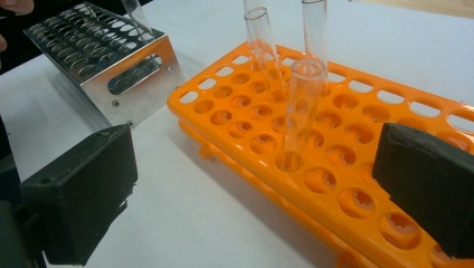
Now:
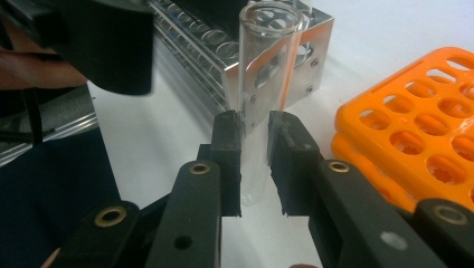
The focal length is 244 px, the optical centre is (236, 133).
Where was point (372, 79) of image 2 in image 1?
hidden
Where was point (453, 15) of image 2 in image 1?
[292, 15]
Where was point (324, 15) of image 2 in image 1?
[159, 32]
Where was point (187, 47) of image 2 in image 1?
[69, 75]
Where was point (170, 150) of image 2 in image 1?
hidden
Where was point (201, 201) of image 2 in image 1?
on the gripper
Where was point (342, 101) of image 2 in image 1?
hidden
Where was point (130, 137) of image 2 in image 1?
[37, 156]
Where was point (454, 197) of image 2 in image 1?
[218, 132]
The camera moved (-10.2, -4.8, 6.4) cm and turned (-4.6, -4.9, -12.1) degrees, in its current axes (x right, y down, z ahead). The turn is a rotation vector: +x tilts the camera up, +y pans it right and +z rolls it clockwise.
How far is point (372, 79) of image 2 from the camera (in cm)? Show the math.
Same point in image 1: hidden, so can't triangulate
Depth by eye ≈ 24.2 cm
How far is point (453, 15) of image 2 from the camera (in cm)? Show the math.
Same point in image 1: (292, 15)
Lens distortion: small
Without the rotation = (292, 15) rotated by (4.6, 4.9, 12.1) degrees = (345, 4)
Parallax in x = 345 − 453 = -108 px
Pixels from centre = 345 − 236 = 109 px
Depth = (focal length × move right − pixels from centre × move ahead) / parallax = (244 × (-10.2) − 109 × 6.4) / (-108) = (-2488.8 − 697.6) / (-108) = -3186.4 / (-108) = 29.5 cm
